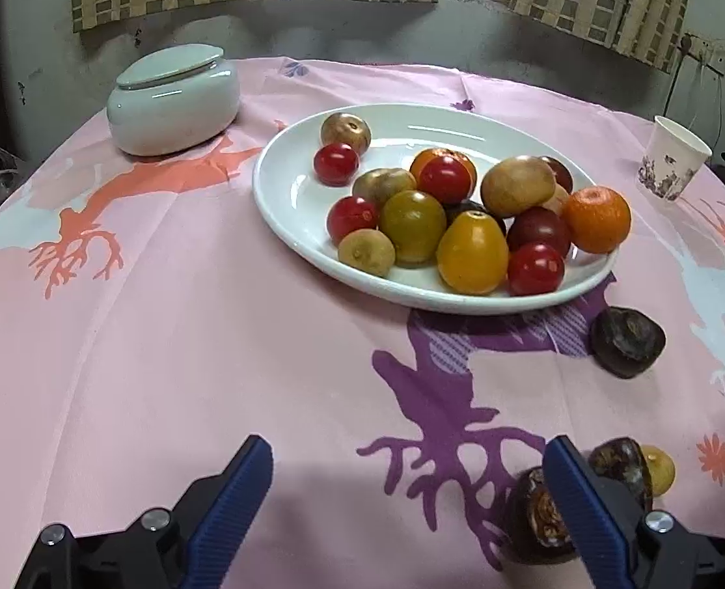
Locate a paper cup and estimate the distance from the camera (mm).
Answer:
[673,159], 293 mm

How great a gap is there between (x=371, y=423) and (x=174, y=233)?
7.14 inches

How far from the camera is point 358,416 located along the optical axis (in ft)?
0.56

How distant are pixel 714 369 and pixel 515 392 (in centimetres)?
16.7

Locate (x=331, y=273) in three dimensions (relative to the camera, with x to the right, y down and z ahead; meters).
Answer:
(-0.015, -0.010, 0.190)

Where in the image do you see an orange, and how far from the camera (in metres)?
[597, 219], 0.202 metres

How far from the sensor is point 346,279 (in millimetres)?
187

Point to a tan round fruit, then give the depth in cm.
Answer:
(517, 185), 20.5 cm

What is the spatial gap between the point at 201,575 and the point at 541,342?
19.5cm

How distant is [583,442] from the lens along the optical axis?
16.1 centimetres

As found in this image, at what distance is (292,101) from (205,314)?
0.29 meters

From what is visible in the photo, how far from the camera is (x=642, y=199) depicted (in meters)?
0.33

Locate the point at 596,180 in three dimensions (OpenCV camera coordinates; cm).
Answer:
(23.1, -12.1, 34.3)

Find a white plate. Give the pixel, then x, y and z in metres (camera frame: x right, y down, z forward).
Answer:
[289, 205], at (-0.048, -0.059, 0.258)

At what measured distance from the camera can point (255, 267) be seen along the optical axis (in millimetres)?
227

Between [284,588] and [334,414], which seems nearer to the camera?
[284,588]

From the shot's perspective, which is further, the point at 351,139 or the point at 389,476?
the point at 351,139

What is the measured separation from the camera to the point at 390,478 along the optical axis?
0.15 metres

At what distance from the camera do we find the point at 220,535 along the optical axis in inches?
2.97

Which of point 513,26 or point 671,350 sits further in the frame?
point 513,26

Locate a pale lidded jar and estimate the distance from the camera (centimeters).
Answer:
(172, 101), 29.3 centimeters

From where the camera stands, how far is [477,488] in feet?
0.49

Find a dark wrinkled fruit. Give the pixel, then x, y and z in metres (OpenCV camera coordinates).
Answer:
(628, 342), at (0.144, 0.023, 0.182)
